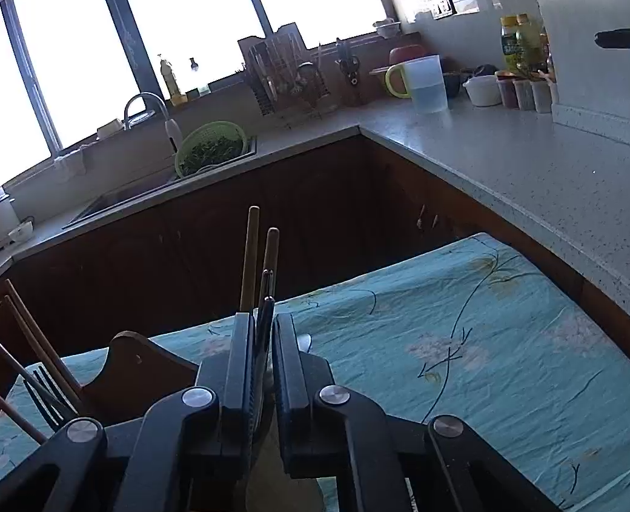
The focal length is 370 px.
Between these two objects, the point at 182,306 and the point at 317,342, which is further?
the point at 182,306

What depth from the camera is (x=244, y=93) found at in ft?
4.932

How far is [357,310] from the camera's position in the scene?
43.3 cm

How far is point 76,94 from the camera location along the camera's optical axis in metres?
1.527

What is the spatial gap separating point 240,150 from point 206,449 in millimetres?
1351

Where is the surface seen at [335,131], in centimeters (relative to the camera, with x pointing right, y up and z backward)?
(7.2, 39.3, -114.0)

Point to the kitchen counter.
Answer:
[522,174]

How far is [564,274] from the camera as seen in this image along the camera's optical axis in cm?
35.9

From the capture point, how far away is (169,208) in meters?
1.153

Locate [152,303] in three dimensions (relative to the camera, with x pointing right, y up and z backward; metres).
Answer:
(-0.599, -0.188, -1.295)

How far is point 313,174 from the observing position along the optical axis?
1.180m

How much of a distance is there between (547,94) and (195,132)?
4.127 ft

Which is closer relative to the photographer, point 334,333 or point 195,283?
point 334,333

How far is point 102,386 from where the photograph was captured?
197 mm

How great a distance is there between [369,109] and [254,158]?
485 millimetres

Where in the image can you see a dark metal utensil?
[266, 297]

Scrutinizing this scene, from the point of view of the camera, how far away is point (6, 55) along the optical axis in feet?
4.289

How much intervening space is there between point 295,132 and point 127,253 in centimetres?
74.0

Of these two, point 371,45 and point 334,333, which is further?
point 371,45

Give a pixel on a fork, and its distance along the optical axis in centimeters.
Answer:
[49,394], 18.1 centimeters
